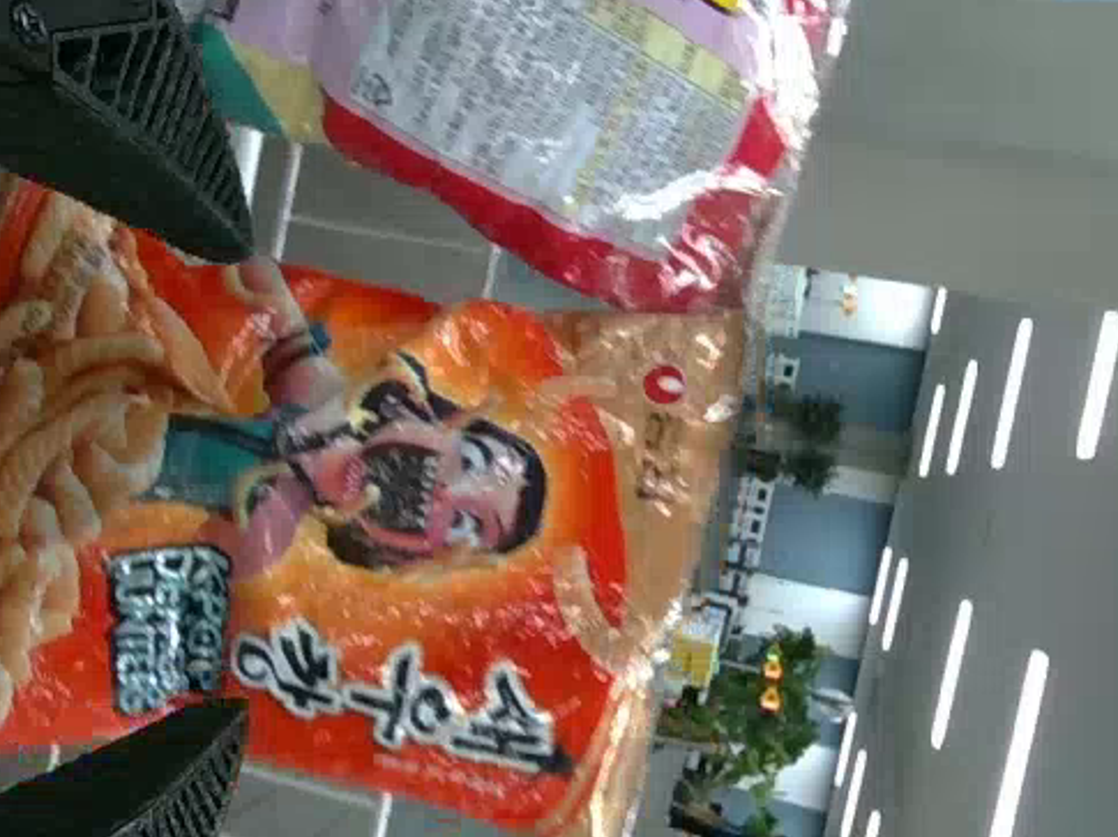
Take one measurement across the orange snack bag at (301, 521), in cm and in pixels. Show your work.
Actual size ≈ 13.3 cm
Edges: (257, 758), (347, 282)
Size in the image = √((347 − 257)² + (758 − 282)²) = 484 px
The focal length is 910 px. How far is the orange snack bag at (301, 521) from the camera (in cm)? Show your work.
Distance from the camera = focal length × actual size / size in the image = 910 × 13.3 / 484 = 25.0 cm
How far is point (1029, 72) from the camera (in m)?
1.203
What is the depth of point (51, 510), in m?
0.210
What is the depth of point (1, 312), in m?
0.213
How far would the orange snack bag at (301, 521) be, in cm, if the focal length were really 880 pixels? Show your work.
Distance from the camera = focal length × actual size / size in the image = 880 × 13.3 / 484 = 24.2 cm
